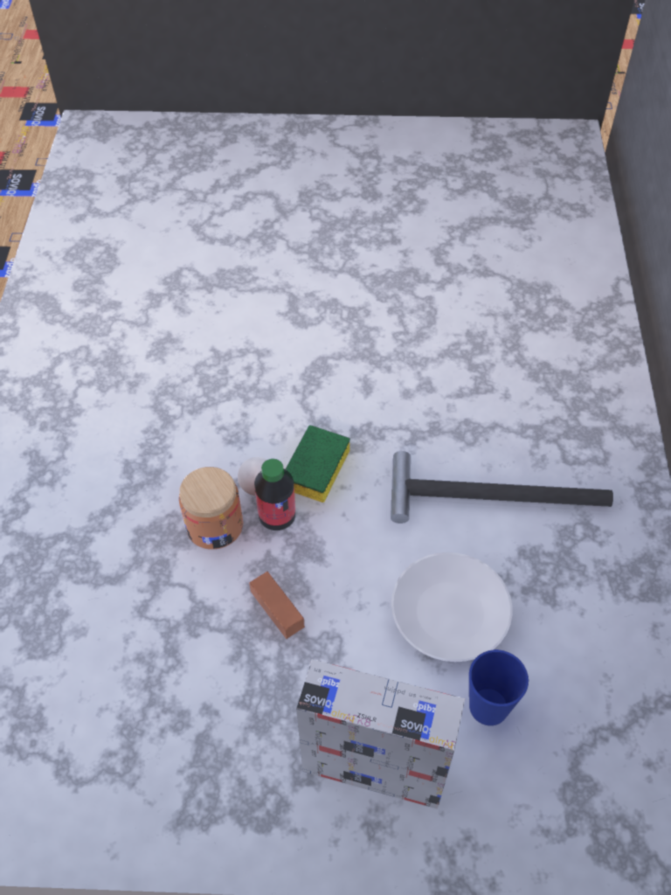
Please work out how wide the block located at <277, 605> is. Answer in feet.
0.1 feet

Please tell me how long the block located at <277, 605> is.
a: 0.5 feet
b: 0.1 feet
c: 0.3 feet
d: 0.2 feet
c

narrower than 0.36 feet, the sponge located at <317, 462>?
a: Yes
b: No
a

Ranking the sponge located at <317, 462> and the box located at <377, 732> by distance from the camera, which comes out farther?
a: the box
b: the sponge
b

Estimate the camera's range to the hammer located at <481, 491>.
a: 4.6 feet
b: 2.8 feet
a

